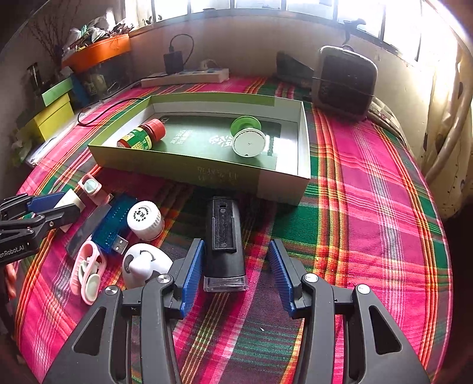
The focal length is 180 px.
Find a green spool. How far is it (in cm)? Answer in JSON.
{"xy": [244, 122], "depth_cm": 18.1}
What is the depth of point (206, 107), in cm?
24.6
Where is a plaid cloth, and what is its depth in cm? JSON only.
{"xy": [365, 221], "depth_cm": 13.8}
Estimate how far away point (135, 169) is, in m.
0.17
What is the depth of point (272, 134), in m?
0.21
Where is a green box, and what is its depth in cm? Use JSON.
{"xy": [201, 128], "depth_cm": 22.5}
